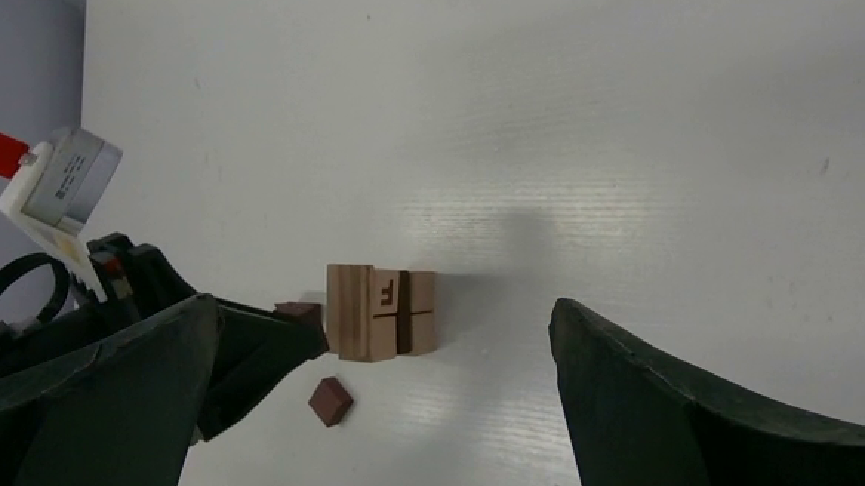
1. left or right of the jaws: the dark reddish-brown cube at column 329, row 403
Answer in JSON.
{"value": "left"}
